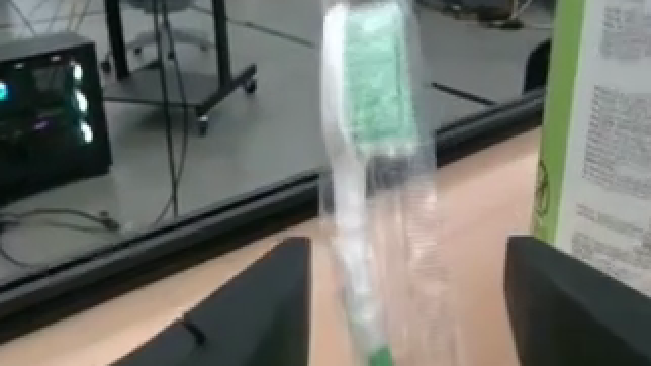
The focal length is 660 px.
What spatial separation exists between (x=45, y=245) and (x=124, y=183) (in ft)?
1.386

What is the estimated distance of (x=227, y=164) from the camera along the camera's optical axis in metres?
2.429

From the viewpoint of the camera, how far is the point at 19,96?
2.142 meters

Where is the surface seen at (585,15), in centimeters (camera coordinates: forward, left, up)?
(21.9, -8.9, 5.8)

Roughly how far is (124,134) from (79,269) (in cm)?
254.0

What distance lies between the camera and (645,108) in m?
0.215

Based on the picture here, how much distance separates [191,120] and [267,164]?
1.942 feet

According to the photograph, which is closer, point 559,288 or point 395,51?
point 559,288

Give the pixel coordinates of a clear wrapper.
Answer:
[370,158]

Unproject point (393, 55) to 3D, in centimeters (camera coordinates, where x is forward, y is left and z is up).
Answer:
(13.0, -1.4, 2.6)

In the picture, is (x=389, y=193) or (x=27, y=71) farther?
(x=27, y=71)

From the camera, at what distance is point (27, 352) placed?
0.272 metres

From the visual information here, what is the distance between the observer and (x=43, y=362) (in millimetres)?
267

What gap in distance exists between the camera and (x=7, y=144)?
216.2cm

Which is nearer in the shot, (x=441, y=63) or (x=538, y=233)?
(x=538, y=233)

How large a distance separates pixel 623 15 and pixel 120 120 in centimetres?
284.0

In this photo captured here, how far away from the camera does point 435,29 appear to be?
406.6cm

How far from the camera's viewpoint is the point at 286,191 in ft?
1.172
